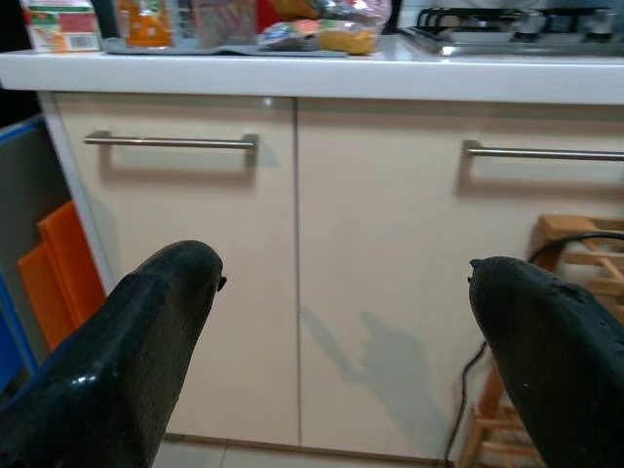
how much farther is the point at [341, 296] compared to the point at [141, 158]
Give it in metres.
Answer:
0.081
how much farther is the point at [317, 265] compared to the point at [276, 109]
Give it in metres.
Answer:
0.098
Measure the straight-line distance from the point at [141, 158] to the point at [367, 206]. Give it in metres.
Answer:
0.271
Say the depth of the point at [570, 219]. Give it in metres.
Answer:
0.438
